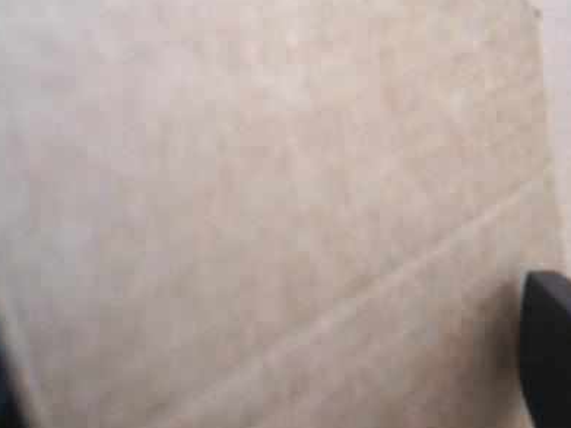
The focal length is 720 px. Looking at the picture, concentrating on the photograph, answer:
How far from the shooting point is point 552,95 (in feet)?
0.597

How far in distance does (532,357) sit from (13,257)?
0.082m

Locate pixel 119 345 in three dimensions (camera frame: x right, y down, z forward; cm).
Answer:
(-1.6, 1.2, 7.0)

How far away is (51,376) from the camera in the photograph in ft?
0.215

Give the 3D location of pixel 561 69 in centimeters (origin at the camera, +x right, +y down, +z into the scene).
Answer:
(7.0, -3.7, 18.1)

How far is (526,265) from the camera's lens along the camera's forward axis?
0.132 m

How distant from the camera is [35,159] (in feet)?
0.211

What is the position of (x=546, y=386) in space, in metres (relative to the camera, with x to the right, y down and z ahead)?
(0.039, 0.025, 0.110)

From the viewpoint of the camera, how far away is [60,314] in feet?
0.214

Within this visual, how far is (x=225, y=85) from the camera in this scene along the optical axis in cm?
7.9

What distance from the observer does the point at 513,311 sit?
12.8cm

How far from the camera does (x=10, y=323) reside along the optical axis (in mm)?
63

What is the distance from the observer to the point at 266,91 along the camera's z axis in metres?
0.083
